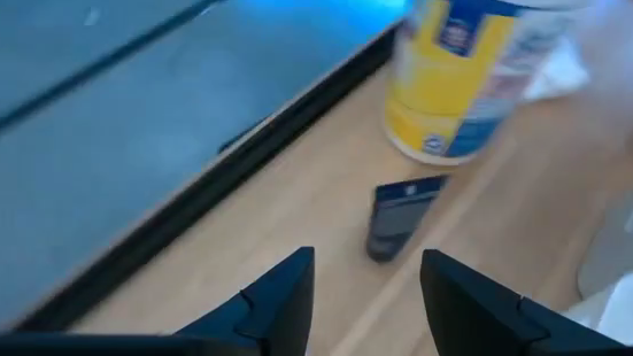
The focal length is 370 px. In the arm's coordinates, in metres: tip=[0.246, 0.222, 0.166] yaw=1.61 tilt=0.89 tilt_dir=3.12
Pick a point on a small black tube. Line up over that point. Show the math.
Small black tube: at (400, 214)
Going straight down, the gripper lands at: (330, 354)
Gap right in the image ~ 0.039 m
Gap up in the image ~ 0.072 m
Image right, in the arm's axes = (cos(yaw), sin(yaw)) = (cos(1.61), sin(1.61)) = (-0.039, 0.999)
Image up, in the arm's axes = (-sin(yaw), cos(yaw)) = (-0.999, -0.039)
Move = gap right * image right + gap up * image up = 0.039 * (-0.039, 0.999) + 0.072 * (-0.999, -0.039) = (-0.073, 0.036) m
Target = tip + move = (0.246, 0.222) + (-0.073, 0.036) = (0.173, 0.258) m
Distance to move = sqrt((-0.073)**2 + 0.036**2) = 0.081 m
Already lined up (within 0.02 m)? 0.081 >= 0.02, so no
